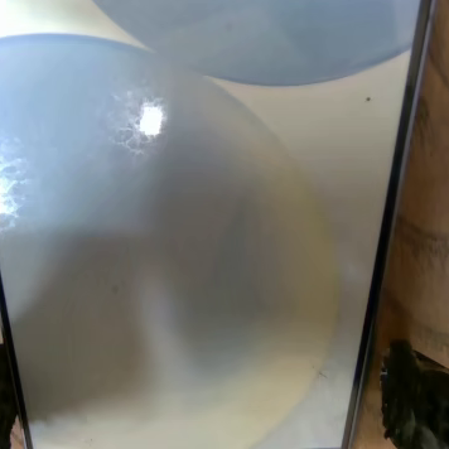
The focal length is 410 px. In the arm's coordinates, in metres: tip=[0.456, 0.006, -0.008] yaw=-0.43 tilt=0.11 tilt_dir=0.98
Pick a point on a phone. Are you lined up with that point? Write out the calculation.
Phone: at (187, 120)
Going straight down, the gripper lands at: (205, 367)
Gap right in the picture ≈ -0.003 m
Gap up in the picture ≈ 0.057 m
Picture right, in the arm's axes = (cos(yaw), sin(yaw)) = (cos(-0.43), sin(-0.43)) = (0.909, -0.417)
Picture up, in the arm's axes = (-sin(yaw), cos(yaw)) = (0.417, 0.909)
Move = gap right × picture right + gap up × picture up = -0.003 × (0.909, -0.417) + 0.057 × (0.417, 0.909) = (0.021, 0.053) m
New position = tip + move = (0.456, 0.006) + (0.021, 0.053) = (0.477, 0.059) m
Length of the move = √(0.021² + 0.053²) = 0.057 m
Lined up (within 0.02 m)? 0.057 ≥ 0.02, so no
